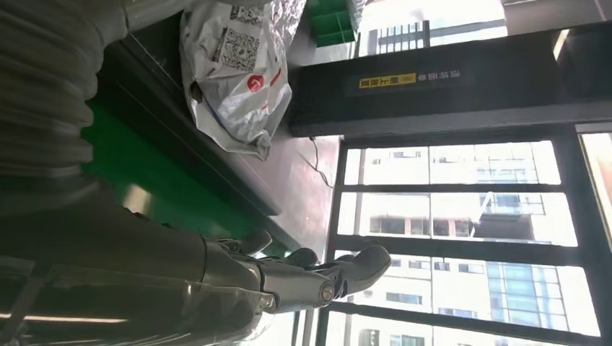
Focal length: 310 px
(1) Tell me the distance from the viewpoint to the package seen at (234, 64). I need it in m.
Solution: 0.260
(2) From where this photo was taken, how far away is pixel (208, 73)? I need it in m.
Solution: 0.254
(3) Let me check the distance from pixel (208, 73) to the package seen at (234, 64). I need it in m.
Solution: 0.023
